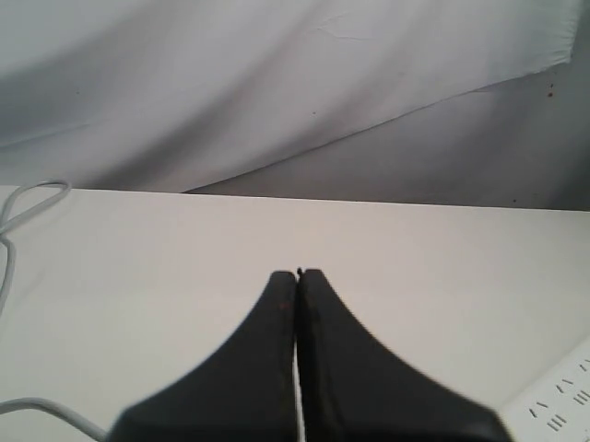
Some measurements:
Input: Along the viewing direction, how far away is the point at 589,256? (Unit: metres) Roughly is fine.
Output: It's about 0.63 m away.
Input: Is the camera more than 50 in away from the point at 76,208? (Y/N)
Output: N
